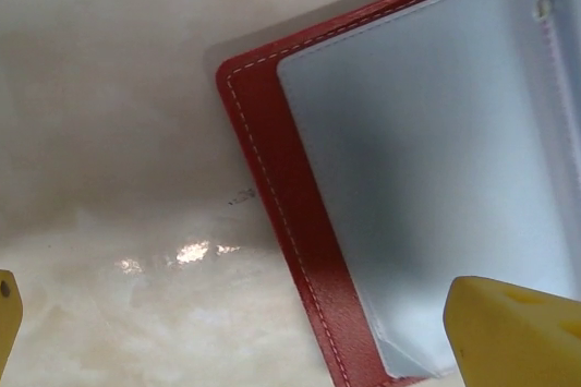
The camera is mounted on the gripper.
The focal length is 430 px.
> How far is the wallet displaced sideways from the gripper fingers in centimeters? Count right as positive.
4.6
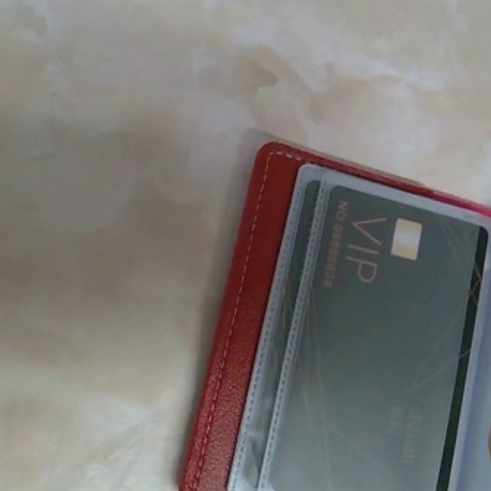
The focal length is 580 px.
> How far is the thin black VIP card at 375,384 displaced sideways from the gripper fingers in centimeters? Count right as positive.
4.8
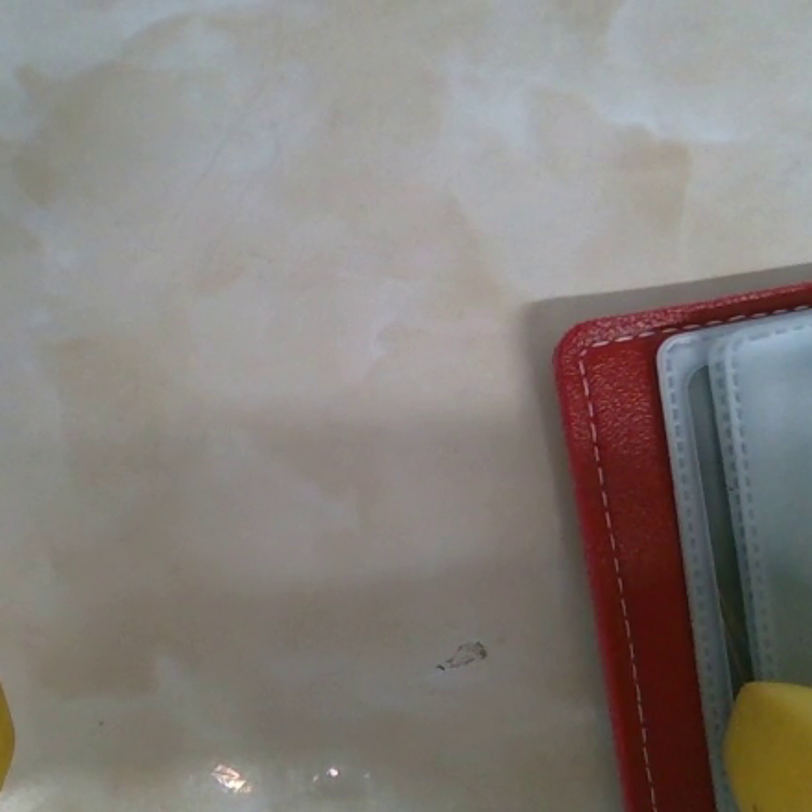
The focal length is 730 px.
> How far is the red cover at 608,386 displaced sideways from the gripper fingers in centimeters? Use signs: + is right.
3.2
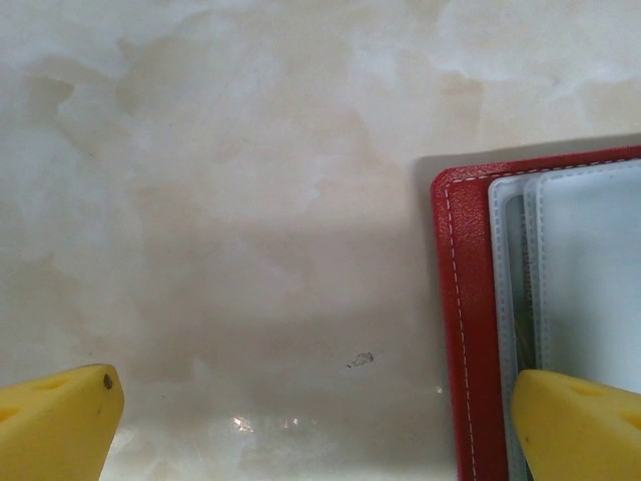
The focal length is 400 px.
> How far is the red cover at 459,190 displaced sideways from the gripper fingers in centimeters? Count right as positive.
3.5
